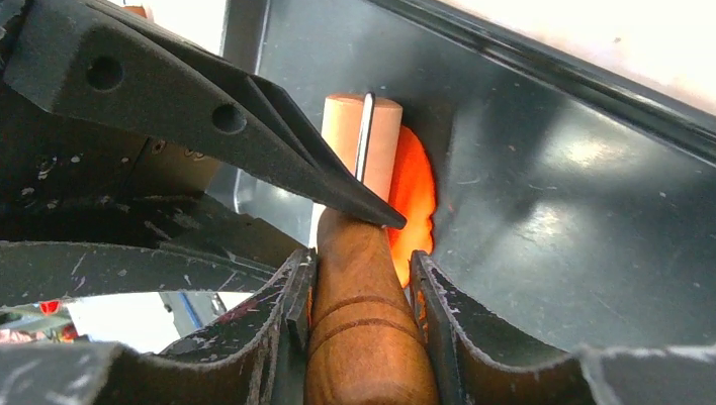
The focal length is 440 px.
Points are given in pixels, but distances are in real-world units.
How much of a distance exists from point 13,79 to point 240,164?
2.09 inches

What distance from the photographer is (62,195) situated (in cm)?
12.1

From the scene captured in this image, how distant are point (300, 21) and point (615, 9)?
0.192 metres

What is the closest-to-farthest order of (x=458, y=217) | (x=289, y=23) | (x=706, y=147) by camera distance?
(x=706, y=147)
(x=458, y=217)
(x=289, y=23)

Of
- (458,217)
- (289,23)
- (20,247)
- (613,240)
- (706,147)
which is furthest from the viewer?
(289,23)

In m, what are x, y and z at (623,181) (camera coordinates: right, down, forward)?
(0.105, -0.008, 0.167)

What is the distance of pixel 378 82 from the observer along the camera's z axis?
24.8 centimetres

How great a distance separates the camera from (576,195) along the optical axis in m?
0.181

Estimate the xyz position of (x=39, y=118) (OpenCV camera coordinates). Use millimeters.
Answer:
(-73, -19, 102)

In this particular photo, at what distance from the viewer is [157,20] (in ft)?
1.433

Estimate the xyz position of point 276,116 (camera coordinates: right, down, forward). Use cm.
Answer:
(-2.8, -3.0, 15.3)

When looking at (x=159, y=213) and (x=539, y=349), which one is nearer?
(x=539, y=349)

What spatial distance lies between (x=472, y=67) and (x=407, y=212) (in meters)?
0.085

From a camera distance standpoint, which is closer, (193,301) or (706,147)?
(706,147)

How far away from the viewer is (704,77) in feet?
0.471

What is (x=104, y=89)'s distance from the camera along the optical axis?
9.4 cm

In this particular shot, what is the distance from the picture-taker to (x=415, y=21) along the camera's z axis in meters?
0.224

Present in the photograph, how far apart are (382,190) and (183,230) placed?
0.339 ft

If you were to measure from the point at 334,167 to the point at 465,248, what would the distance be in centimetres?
9.6

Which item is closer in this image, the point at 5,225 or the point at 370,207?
the point at 5,225

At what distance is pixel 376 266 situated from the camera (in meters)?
0.125

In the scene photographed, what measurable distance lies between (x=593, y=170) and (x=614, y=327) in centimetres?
6.8

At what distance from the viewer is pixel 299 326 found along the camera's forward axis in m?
0.083
